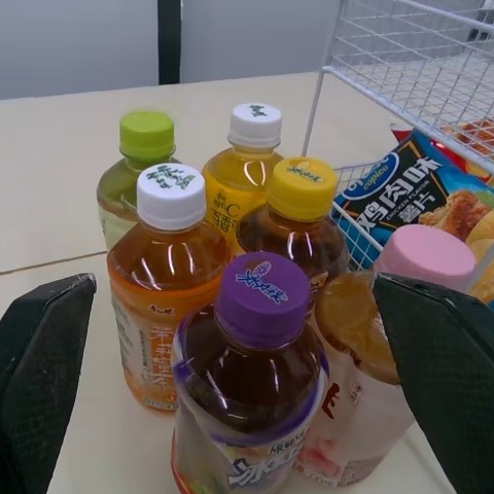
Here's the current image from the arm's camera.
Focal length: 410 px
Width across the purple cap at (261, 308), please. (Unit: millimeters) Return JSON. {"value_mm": 29}
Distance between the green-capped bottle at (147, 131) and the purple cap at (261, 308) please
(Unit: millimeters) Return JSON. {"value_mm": 133}
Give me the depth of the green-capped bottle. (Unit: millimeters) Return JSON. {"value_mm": 220}
